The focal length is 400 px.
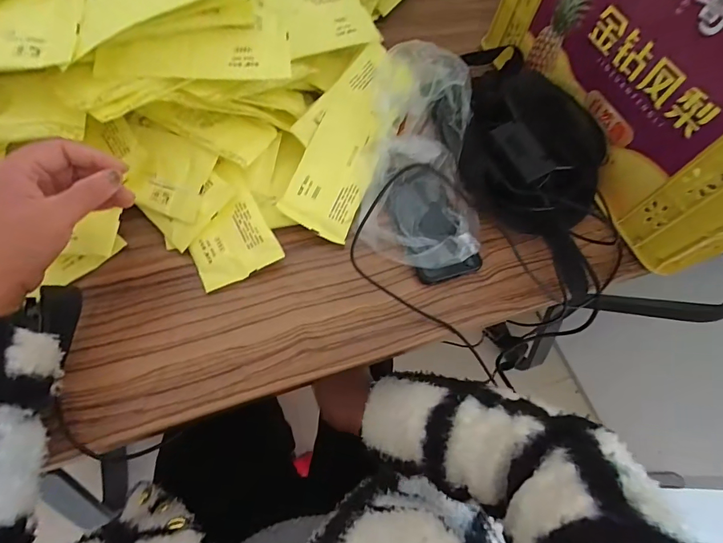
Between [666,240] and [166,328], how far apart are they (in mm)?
557

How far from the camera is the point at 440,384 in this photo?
416 millimetres

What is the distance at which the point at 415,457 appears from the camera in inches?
15.25

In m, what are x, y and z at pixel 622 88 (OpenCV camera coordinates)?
(0.297, -0.209, 0.451)

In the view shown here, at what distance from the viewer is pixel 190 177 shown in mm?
410

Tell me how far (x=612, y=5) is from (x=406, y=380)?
18.67 inches

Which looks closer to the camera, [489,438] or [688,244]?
[489,438]

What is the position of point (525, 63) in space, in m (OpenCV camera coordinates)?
(0.238, -0.302, 0.575)

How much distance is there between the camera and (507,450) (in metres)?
0.321

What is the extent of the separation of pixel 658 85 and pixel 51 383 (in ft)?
2.062

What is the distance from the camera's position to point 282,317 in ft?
1.316

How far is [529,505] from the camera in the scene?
291mm

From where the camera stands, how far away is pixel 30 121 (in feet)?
1.165

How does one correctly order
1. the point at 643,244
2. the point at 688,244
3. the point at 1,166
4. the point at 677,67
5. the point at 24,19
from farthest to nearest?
the point at 643,244, the point at 688,244, the point at 677,67, the point at 24,19, the point at 1,166

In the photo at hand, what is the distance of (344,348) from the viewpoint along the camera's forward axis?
15.65 inches

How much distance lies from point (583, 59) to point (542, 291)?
0.294 metres

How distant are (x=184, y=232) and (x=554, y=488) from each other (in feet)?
1.304

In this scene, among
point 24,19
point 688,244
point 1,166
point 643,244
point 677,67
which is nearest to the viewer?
point 1,166

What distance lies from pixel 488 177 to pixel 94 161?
39.8 cm

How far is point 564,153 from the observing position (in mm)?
495

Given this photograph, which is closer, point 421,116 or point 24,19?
point 24,19

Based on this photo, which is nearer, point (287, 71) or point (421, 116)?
point (287, 71)

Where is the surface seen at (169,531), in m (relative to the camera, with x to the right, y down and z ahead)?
(-0.166, 0.224, 0.341)
